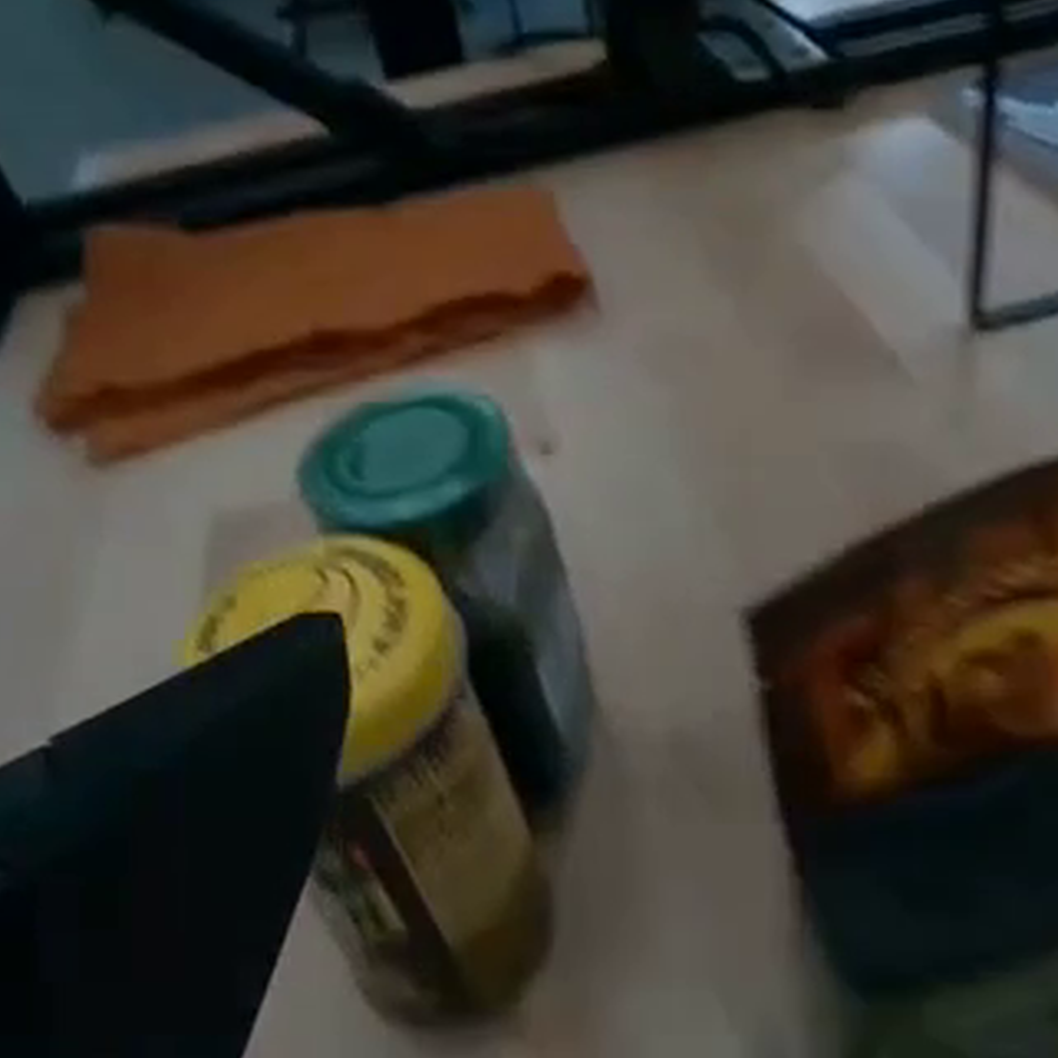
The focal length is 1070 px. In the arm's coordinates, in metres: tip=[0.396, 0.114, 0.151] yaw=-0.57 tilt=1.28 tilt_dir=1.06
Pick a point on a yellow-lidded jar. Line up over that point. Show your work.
Yellow-lidded jar: pixel (426, 868)
Going straight down, the gripper lands: below the image
Error right in the image: about -0.062 m
Error up in the image: about 0.036 m
Image right, in the arm's axes = (cos(yaw), sin(yaw)) = (cos(-0.57), sin(-0.57)) = (0.842, -0.540)
Image up, in the arm's axes = (-sin(yaw), cos(yaw)) = (0.540, 0.842)
Move = error right * image right + error up * image up = -0.062 * (0.842, -0.540) + 0.036 * (0.540, 0.842) = (-0.033, 0.064) m
New position = tip + move = (0.396, 0.114) + (-0.033, 0.064) = (0.363, 0.178) m
Length of the move = sqrt((-0.033)^2 + 0.064^2) = 0.072 m
Lined up before moving (within 0.02 m)? 0.072 >= 0.02, so no
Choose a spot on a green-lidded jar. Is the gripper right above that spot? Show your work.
Green-lidded jar: pixel (413, 479)
Going straight down, the gripper lands: below the image
Error right in the image: about -0.059 m
Error up in the image: about 0.090 m
Image right, in the arm's axes = (cos(yaw), sin(yaw)) = (cos(-0.57), sin(-0.57)) = (0.842, -0.540)
Image up, in the arm's axes = (-sin(yaw), cos(yaw)) = (0.540, 0.842)
Move = error right * image right + error up * image up = -0.059 * (0.842, -0.540) + 0.090 * (0.540, 0.842) = (-0.001, 0.108) m
New position = tip + move = (0.396, 0.114) + (-0.001, 0.108) = (0.395, 0.222) m
Length of the move = sqrt((-0.001)^2 + 0.108^2) = 0.108 m
Lined up (within 0.02 m)? 0.108 >= 0.02, so no
